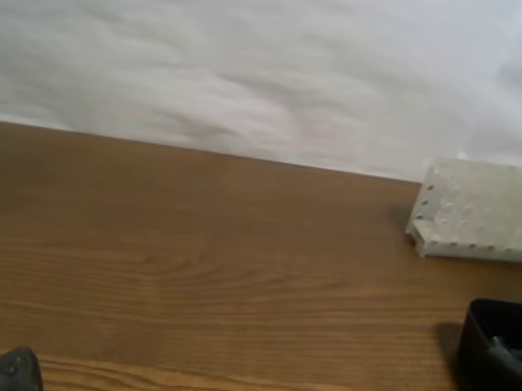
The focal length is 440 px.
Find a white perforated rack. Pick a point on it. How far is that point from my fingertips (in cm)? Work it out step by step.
Where the fingertips would meet: at (254, 377), depth ≈ 9.6 cm
White perforated rack: at (506, 212), depth ≈ 45.8 cm
Ahead = object depth - fingertip depth = 45.8 - 9.6 = 36.2 cm
Right of the fingertips ≈ 26.3 cm
Down from the fingertips ≈ -3.6 cm
Straight-line distance = √(ahead² + right² + down²) = √(36.2² + 26.3² + (-3.6)²) = 44.9 cm
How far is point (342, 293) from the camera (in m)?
0.407
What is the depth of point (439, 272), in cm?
45.6
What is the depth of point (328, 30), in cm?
55.5
